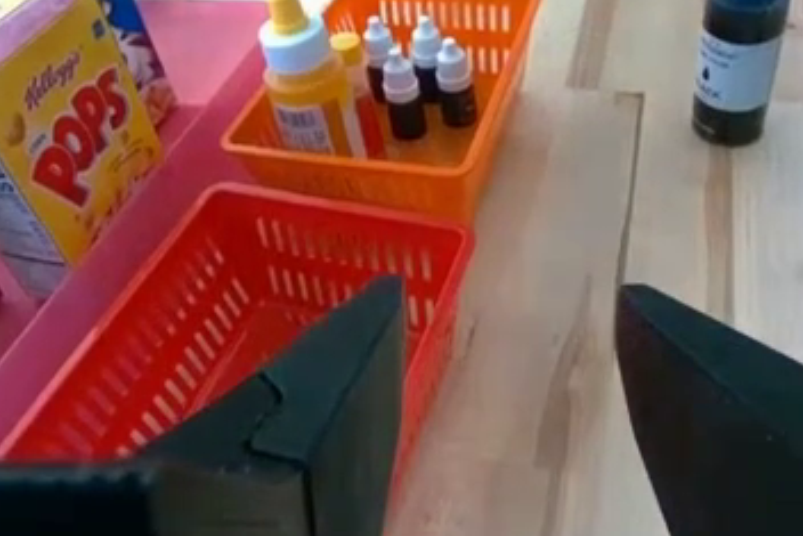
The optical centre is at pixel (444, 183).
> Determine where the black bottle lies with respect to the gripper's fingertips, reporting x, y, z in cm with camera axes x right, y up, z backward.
[11.8, 8.7, -21.1]
